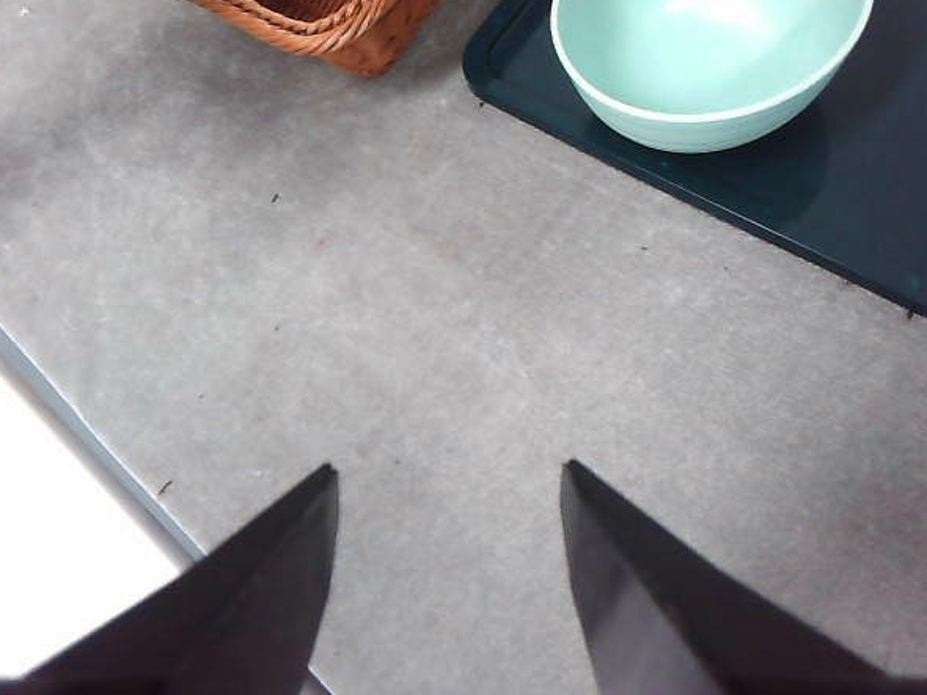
Q1. Looking at this shot, is the teal bowl at 696,43 on the left side of the fingertips? Write 1 for yes and 0 for no.
A1. 0

Q2. the spot where the teal bowl at 696,43 is: what camera-relative move (left/right, up/down, forward/back) gets the dark tray at 836,187 there? I need it in millimeters. Roughly is fine.
A2. Left: 43 mm; up: 76 mm; forward: 41 mm.

